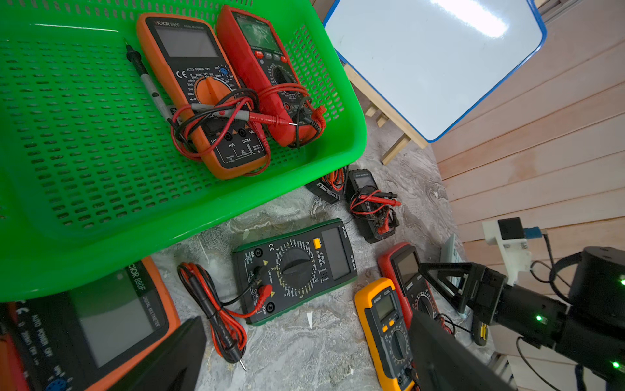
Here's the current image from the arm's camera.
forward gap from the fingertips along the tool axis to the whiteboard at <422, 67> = 336 mm
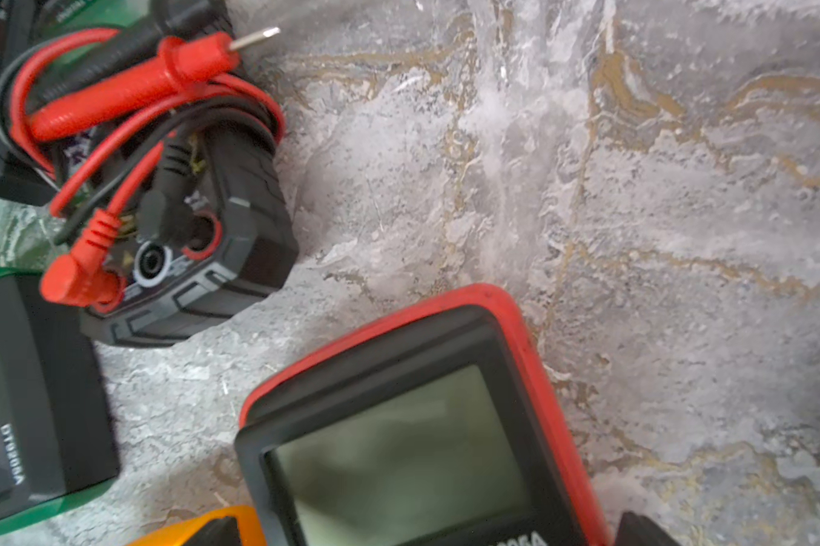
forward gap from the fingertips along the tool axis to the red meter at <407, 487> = 11 mm
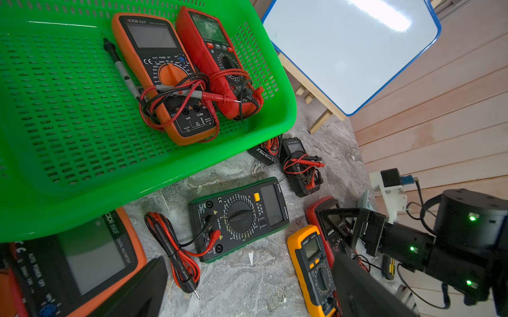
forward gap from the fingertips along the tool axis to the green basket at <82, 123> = 139 mm
